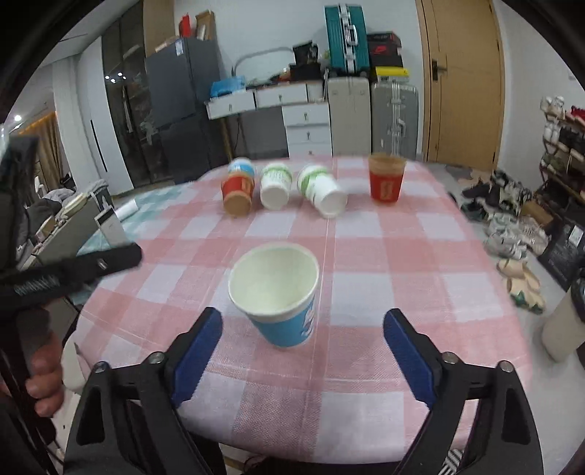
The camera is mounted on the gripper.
the pink checked tablecloth at (366, 256) observed depth (cm): 30
depth of point (350, 432) (cm): 14
larger camera distance point (369, 239) or point (248, 387): point (369, 239)
lens-to-blue paper cup at (278, 292) distance (cm): 20
